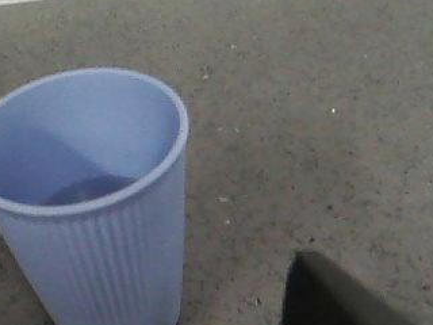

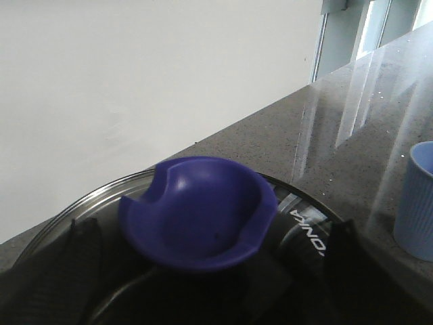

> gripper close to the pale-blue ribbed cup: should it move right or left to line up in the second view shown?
Right
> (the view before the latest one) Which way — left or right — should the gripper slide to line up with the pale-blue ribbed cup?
Left
